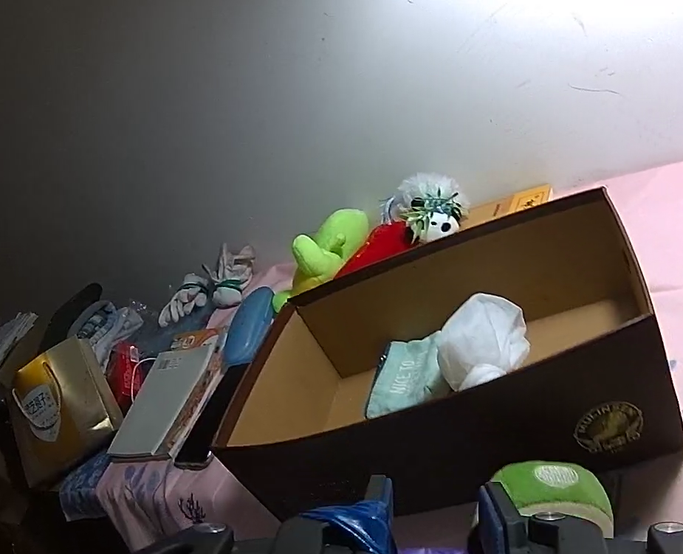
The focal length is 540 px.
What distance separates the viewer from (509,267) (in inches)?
18.73

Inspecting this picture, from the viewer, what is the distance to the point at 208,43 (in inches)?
32.60

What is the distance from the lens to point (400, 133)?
2.550 ft

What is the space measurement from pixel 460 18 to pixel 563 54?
0.14m

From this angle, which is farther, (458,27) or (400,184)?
(400,184)

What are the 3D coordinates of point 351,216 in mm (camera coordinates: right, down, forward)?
(15, -93, 844)

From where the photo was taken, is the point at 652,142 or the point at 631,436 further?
the point at 652,142

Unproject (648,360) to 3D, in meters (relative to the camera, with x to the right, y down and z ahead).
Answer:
(0.165, 0.042, 0.262)

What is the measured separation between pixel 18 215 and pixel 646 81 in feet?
4.89

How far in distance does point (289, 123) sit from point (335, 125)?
0.08m

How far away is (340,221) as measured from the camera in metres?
0.82

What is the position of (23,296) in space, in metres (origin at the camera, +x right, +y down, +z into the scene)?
(-1.047, 0.024, 1.587)

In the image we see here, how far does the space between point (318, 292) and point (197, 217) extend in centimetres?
58.8

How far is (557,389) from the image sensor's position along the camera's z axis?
278mm

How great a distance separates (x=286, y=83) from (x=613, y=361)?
2.250 feet

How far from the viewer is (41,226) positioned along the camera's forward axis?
1321 millimetres

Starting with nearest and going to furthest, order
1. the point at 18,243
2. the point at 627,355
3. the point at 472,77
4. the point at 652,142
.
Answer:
the point at 627,355 → the point at 652,142 → the point at 472,77 → the point at 18,243

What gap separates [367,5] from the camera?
69.1 centimetres

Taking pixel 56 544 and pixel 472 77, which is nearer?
pixel 472 77

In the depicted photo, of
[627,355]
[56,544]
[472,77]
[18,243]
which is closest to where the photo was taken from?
[627,355]

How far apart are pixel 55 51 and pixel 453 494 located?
1.13 meters

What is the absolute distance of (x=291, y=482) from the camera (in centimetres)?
37.2

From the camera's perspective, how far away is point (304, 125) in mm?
839
